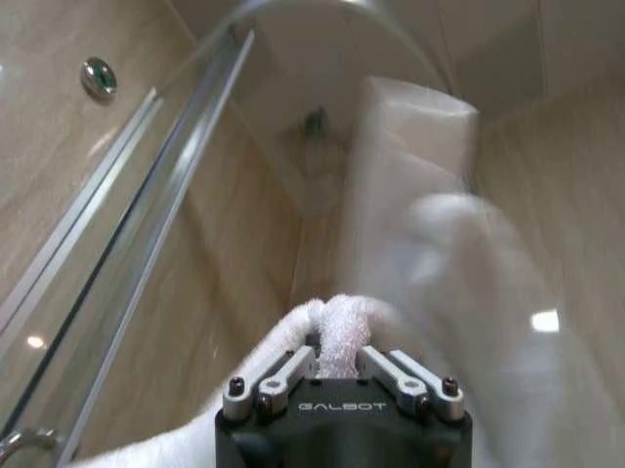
[INFO] the surface at <224, 141> to the surface at <297, 116> dist: 0.3 m
[INFO] the surface at <576, 160> to the surface at <203, 194> dist: 1.3 m
[INFO] the surface at <134, 232> to the surface at <276, 292> dist: 1.0 m
